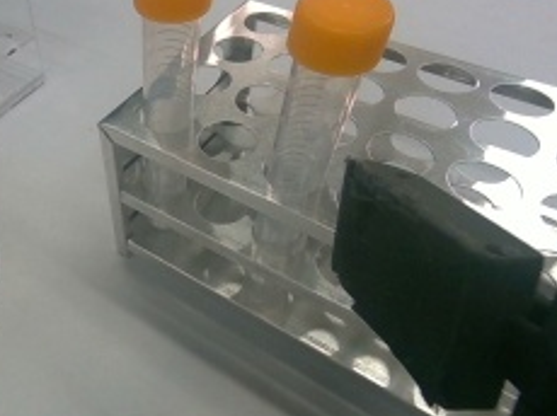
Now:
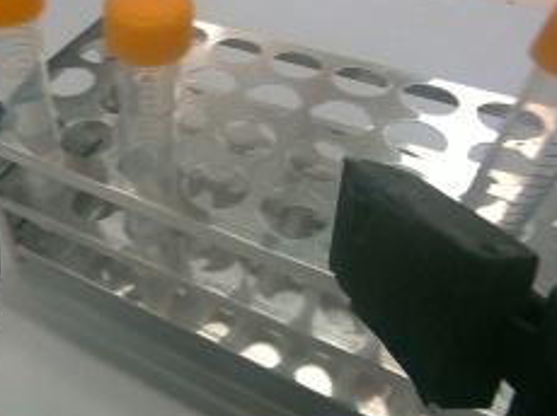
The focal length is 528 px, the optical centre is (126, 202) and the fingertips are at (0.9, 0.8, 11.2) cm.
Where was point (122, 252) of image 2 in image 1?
[241, 255]
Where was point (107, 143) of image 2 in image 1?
[246, 146]
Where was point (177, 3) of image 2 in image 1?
[379, 12]
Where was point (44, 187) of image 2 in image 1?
[169, 184]
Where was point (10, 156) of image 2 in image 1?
[143, 151]
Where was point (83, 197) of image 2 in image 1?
[217, 198]
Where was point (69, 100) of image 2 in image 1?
[206, 98]
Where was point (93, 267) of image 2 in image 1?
[201, 266]
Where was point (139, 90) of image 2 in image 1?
[298, 97]
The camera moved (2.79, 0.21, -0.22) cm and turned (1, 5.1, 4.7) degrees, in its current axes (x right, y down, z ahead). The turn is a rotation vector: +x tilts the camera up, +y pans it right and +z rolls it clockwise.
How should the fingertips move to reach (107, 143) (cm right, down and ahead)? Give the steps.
In image 1: (246, 146)
Lens distortion: small
With the camera's turn undone = (246, 146) rotated by (-1, -5.1, -4.7) degrees = (193, 149)
Parallax in x = 193 - 107 = 86 px
Pixels from centre = 193 - 126 = 67 px
Depth = (focal length · move right - pixels from centre · move ahead) / parallax = (528 · 2.79 - 67 · (-0.22)) / 86 = (1473.12 - (-14.74)) / 86 = 1487.86 / 86 = 17.3 cm
Right of the camera = (x - centre x) · depth / focal length = (107 - 126) · 17.3 / 528 = -0.6 cm
Down from the camera = (y - centre y) · depth / focal length = (143 - 202) · 17.3 / 528 = -1.9 cm
Offset = (right, down, depth) - fingertips = (-0.6, -1.9, 17.3) - (0.9, 0.8, 11.2) = (-1.5, -2.7, 6.1) cm
If I closed now, would that point be between the fingertips? no
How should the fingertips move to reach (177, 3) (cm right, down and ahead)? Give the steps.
In image 1: (379, 12)
Lens distortion: small
With the camera's turn undone = (379, 12) rotated by (-1, -5.1, -4.7) degrees = (307, 12)
Parallax in x = 307 - 177 = 130 px
Pixels from centre = 307 - 126 = 181 px
Depth = (focal length · move right - pixels from centre · move ahead) / parallax = (528 · 2.79 - 181 · (-0.22)) / 130 = (1473.12 - (-39.82)) / 130 = 1512.94 / 130 = 11.6 cm
Right of the camera = (x - centre x) · depth / focal length = (177 - 126) · 11.6 / 528 = 1.1 cm
Down from the camera = (y - centre y) · depth / focal length = (3 - 202) · 11.6 / 528 = -4.4 cm
Offset = (right, down, depth) - fingertips = (1.1, -4.4, 11.6) - (0.9, 0.8, 11.2) = (0.2, -5.2, 0.4) cm
If I closed now, would that point be between the fingertips? no
